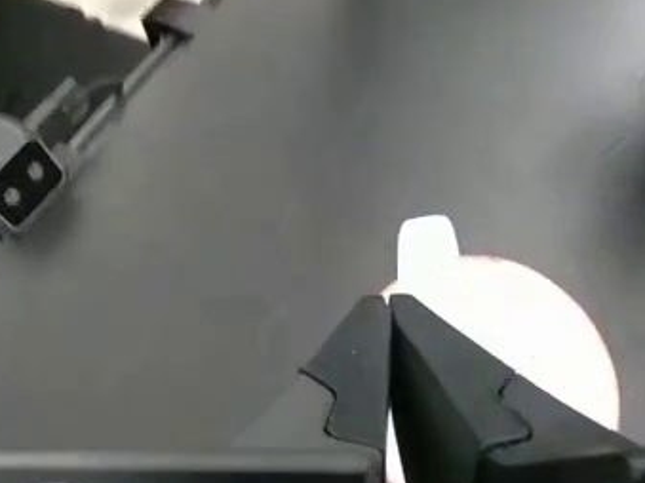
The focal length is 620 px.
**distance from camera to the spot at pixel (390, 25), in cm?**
39.0 cm

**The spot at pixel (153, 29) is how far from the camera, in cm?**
39.7 cm

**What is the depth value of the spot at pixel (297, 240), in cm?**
33.3 cm

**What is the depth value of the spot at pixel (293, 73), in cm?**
37.7 cm

